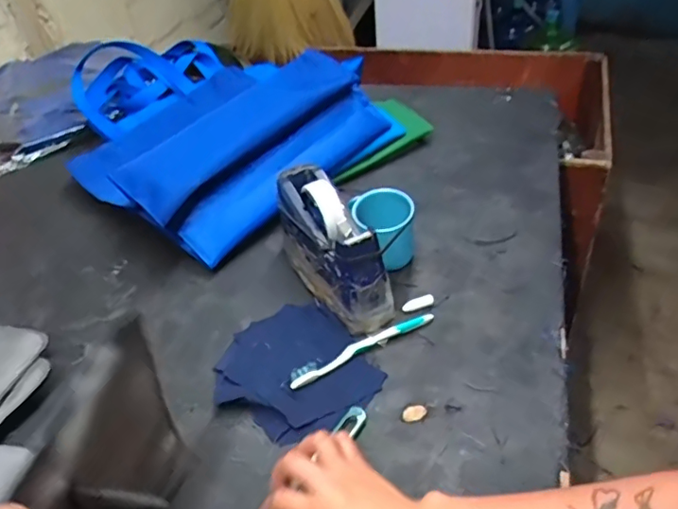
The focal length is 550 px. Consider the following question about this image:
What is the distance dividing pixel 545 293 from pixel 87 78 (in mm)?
999

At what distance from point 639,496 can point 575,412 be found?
3.688ft

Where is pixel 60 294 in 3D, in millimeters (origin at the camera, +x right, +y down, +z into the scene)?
(-365, 53, 728)

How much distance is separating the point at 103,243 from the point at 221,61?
0.49m

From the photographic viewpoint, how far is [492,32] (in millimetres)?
2516

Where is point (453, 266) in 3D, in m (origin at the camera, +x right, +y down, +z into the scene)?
(0.146, 0.015, 0.707)

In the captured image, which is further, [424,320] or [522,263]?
[522,263]

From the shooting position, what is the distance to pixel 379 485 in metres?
0.44

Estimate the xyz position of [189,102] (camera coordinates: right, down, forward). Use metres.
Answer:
(-0.274, -0.279, 1.017)

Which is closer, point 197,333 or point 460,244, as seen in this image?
point 197,333

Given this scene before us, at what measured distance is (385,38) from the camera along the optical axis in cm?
206.6

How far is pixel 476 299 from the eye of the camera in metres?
0.65

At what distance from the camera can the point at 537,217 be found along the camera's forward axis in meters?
0.74

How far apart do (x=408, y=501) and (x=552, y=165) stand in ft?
2.01

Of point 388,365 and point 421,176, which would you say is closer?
point 388,365

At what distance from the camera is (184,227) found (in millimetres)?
736

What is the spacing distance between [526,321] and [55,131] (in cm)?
89.1

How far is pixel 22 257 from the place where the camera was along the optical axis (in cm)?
78.4

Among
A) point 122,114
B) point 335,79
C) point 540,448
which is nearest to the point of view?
point 540,448

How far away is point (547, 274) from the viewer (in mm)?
664

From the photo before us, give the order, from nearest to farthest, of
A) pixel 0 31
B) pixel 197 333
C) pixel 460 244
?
pixel 197 333 < pixel 460 244 < pixel 0 31

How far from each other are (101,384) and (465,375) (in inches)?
14.65

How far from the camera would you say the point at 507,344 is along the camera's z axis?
0.60 metres
